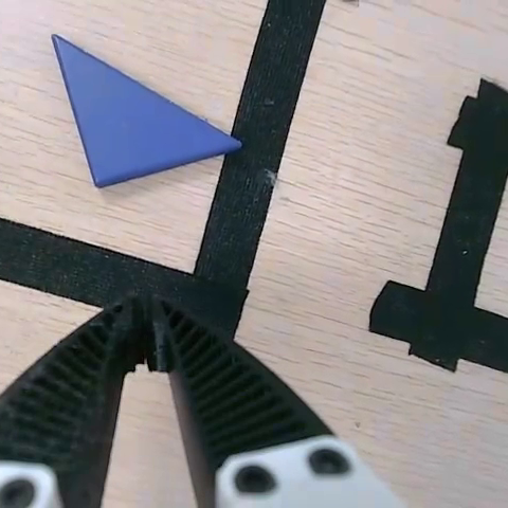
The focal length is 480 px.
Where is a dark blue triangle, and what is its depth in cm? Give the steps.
Position in the image: (130, 121)
Edges: (93, 182), (148, 88)
Apparent size = √((148 − 93)² + (182 − 88)²) = 109 px
True size ≈ 3.3 cm
Depth = focal length × true size / apparent size = 480 × 3.3 / 109 = 14.5 cm
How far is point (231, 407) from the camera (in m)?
0.090
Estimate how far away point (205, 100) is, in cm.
15.7
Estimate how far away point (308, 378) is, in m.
0.161
